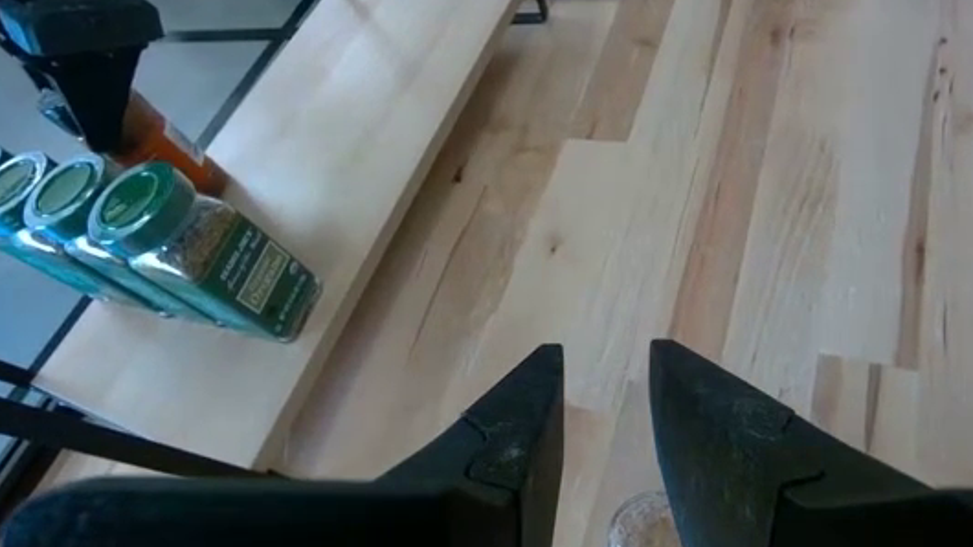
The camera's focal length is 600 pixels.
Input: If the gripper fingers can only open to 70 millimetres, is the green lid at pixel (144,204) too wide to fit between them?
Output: No.
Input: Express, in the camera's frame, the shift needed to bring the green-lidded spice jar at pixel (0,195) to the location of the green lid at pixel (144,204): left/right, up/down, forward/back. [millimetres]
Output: Right 97 millimetres, then down 9 millimetres, then back 38 millimetres.
